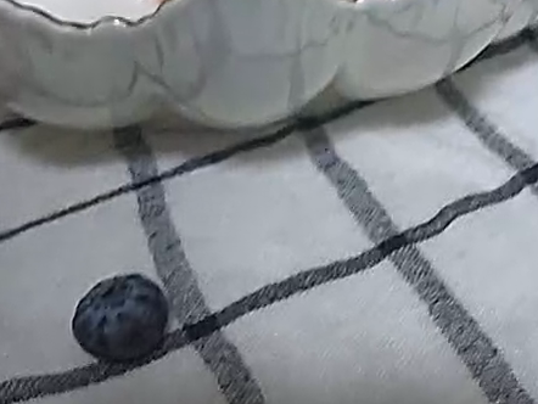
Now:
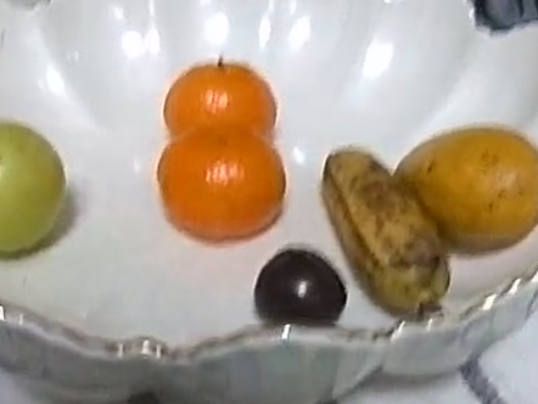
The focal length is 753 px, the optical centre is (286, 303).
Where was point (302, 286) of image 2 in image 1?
hidden
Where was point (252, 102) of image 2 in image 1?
out of view
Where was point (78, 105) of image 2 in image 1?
out of view
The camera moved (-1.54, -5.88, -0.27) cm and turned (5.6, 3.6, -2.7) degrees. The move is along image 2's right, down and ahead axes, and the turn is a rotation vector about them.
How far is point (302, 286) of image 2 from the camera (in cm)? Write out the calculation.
Match in image 1: hidden, so can't triangulate
Estimated depth ~ 22.9 cm
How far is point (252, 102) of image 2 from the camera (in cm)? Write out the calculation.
Match in image 1: out of view, so can't triangulate
Estimated depth ~ 30.3 cm
